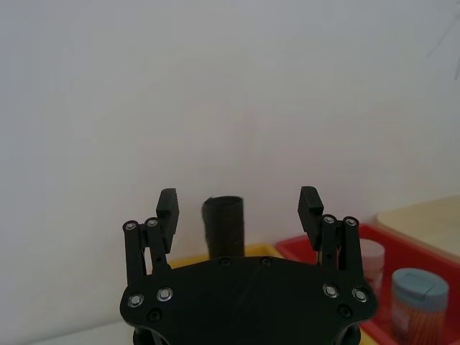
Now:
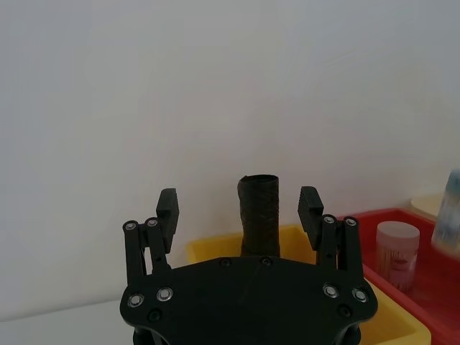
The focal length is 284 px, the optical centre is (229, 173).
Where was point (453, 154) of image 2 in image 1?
[416, 170]
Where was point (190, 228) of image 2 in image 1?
hidden
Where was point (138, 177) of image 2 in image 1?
[97, 199]
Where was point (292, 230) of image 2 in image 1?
[259, 250]
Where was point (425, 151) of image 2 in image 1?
[389, 167]
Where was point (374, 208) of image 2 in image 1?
hidden
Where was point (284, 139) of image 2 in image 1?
[252, 158]
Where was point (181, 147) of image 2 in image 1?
[144, 168]
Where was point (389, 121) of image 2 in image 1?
[354, 139]
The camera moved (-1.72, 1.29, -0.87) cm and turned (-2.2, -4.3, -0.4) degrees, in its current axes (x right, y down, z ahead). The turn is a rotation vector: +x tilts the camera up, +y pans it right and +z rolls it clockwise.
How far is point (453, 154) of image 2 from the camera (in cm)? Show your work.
Match in image 1: (416, 170)
Lens distortion: small
With the camera's turn undone = (416, 170) rotated by (2.2, 4.3, 0.4) degrees = (448, 160)
Shift in y = 160 - 154 = 6 px, too small to triangulate
Depth ≈ 53.5 cm
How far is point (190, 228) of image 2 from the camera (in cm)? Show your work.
Match in image 1: hidden, so can't triangulate
Depth ≈ 41.0 cm
